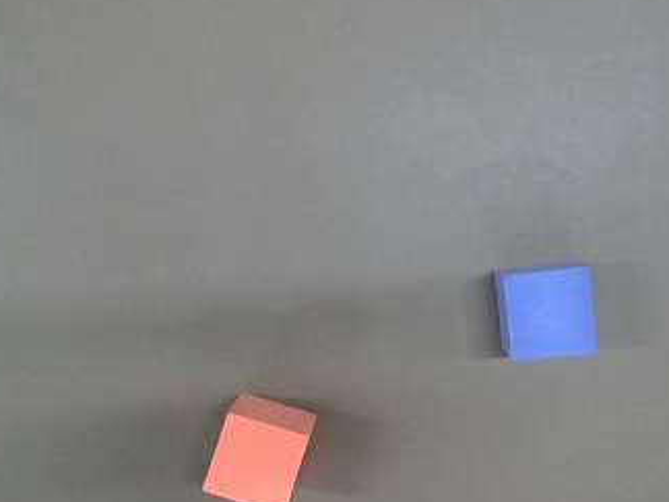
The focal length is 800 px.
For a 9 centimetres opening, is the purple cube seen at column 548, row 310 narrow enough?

yes

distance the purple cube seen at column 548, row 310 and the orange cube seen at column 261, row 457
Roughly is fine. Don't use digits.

twenty-two centimetres

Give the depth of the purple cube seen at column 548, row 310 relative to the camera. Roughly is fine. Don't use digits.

fifty-four centimetres

